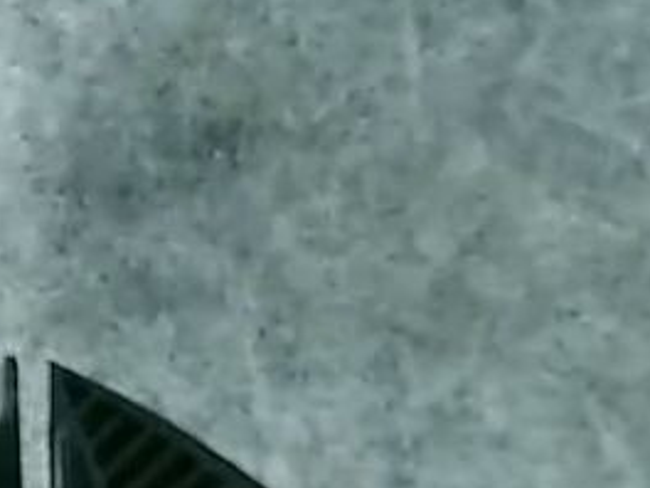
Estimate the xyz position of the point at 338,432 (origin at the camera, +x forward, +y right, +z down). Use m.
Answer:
(0.139, 0.002, 0.023)

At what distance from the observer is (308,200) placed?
13.1 centimetres

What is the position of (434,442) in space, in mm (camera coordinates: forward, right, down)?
(140, 13, 24)

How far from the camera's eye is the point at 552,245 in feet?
0.443

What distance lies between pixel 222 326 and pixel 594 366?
0.044 metres

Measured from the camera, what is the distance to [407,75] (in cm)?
12.8

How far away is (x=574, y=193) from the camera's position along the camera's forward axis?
134 mm

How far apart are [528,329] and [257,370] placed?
32mm

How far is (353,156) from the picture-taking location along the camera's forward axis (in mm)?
130

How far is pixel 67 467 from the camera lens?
11.0 cm

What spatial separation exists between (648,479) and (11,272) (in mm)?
81

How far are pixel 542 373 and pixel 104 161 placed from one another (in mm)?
58

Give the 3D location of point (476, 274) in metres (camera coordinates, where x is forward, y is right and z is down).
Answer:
(0.135, 0.018, 0.004)

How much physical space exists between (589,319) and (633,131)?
2.2 centimetres

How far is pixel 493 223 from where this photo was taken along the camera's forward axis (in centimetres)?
13.4

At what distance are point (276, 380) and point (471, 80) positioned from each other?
42mm

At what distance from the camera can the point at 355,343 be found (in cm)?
13.6

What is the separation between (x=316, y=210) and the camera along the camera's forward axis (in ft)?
0.432
